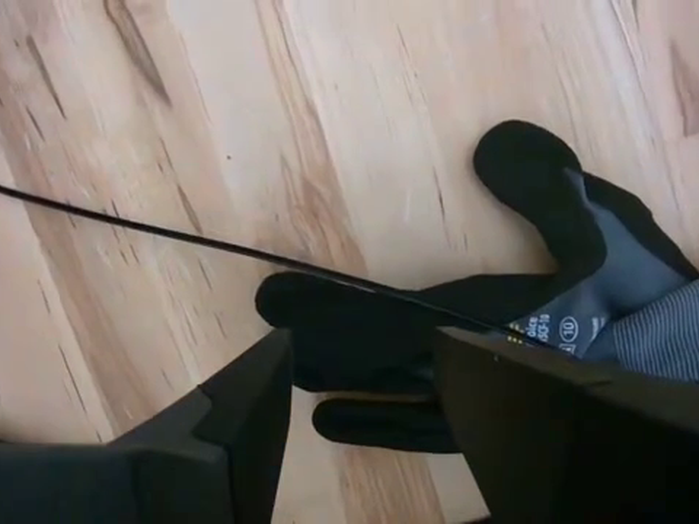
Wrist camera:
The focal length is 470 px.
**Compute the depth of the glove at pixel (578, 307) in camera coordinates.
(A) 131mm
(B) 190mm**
(B) 190mm

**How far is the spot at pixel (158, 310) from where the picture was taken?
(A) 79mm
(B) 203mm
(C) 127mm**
(B) 203mm

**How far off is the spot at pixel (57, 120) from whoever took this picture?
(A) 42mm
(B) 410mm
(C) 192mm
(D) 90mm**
(C) 192mm

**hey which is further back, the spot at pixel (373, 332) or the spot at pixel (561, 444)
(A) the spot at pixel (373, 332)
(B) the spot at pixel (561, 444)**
(A) the spot at pixel (373, 332)

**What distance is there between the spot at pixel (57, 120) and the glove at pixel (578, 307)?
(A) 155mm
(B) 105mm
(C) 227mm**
(C) 227mm

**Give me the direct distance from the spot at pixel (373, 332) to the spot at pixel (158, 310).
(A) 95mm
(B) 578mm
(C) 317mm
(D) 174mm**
(A) 95mm

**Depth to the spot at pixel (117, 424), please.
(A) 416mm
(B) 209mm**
(B) 209mm

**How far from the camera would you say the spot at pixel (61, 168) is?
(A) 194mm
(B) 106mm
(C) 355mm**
(A) 194mm

